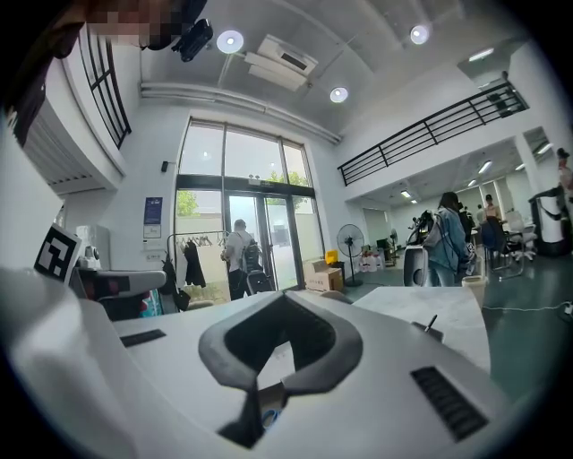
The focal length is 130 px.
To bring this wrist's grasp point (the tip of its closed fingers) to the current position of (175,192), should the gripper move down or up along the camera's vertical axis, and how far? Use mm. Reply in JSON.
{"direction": "up", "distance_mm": 688}

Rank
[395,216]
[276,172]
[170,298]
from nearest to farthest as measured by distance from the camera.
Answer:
[170,298]
[276,172]
[395,216]

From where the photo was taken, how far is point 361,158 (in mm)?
3613

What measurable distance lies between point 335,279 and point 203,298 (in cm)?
251.4

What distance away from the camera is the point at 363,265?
3489 millimetres

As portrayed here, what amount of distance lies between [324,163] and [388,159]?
6.152 feet

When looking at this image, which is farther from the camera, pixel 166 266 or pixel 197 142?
pixel 197 142

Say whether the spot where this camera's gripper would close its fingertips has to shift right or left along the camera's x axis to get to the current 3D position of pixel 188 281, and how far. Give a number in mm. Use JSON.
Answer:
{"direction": "left", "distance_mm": 1396}

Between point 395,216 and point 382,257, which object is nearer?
point 382,257

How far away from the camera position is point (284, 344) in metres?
0.441

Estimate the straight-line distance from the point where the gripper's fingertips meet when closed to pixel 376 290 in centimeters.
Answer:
97.2

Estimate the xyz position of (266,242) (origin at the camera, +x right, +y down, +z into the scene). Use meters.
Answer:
(-0.475, 0.338, 2.846)

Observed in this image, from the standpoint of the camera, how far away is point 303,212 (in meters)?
3.596

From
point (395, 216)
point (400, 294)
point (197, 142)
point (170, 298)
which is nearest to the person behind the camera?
point (400, 294)

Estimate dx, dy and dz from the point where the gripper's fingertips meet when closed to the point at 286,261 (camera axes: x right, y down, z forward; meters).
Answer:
(-0.051, 0.736, 2.910)

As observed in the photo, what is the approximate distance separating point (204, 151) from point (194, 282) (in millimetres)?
2663

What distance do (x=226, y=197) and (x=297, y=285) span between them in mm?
2497

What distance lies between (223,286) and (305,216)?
8.410ft

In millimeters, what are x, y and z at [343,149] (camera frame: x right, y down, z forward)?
(1883, -2663, 4096)

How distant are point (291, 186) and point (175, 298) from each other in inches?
132.40

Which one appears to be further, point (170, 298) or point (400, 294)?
point (170, 298)

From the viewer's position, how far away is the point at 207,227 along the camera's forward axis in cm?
229.8

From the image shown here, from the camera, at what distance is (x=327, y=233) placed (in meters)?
3.497

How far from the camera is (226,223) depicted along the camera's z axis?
8.094ft

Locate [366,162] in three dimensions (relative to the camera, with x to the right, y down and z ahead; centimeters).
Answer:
(233.3, -191.3, 349.5)

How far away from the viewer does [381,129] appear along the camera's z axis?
2.897 m

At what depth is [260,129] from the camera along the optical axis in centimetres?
326.4
